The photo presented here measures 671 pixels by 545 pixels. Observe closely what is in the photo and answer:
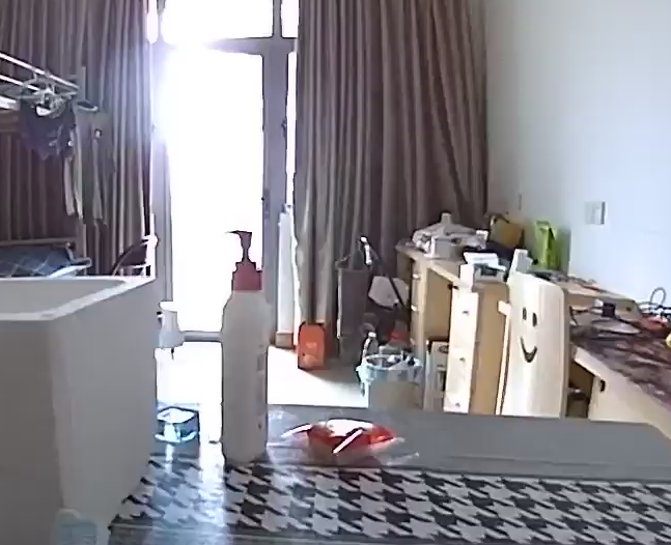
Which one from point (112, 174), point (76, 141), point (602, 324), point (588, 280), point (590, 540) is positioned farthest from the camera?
point (112, 174)

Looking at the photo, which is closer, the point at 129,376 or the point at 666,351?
the point at 129,376

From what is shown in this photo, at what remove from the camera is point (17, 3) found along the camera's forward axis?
3765mm

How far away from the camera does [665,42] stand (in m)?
1.748

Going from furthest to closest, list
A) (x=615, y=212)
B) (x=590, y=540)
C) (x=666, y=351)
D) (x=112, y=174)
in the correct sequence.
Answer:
(x=112, y=174)
(x=615, y=212)
(x=666, y=351)
(x=590, y=540)

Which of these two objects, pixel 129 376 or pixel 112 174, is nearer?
pixel 129 376

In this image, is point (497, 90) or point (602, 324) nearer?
point (602, 324)

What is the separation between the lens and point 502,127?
11.816 feet

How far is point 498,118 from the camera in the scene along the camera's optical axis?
3705 millimetres

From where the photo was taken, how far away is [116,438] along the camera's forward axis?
40.9 cm

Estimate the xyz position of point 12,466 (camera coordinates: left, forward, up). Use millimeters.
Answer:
(194, 334, -111)

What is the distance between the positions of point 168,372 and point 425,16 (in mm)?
2760

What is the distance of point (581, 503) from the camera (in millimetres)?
480

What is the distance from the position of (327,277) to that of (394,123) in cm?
107.4

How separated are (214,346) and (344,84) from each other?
1870 mm

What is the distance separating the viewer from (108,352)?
1.303ft

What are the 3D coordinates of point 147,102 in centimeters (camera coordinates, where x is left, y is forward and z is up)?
(114.7, 385.8, 113.3)

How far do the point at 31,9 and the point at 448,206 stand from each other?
307.9cm

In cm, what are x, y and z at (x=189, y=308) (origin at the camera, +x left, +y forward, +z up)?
(97.4, 418.5, -22.8)

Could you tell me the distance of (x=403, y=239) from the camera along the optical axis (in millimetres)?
4016

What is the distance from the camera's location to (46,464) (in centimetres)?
33.3

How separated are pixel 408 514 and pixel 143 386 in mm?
225

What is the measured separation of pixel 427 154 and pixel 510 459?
3.561 meters
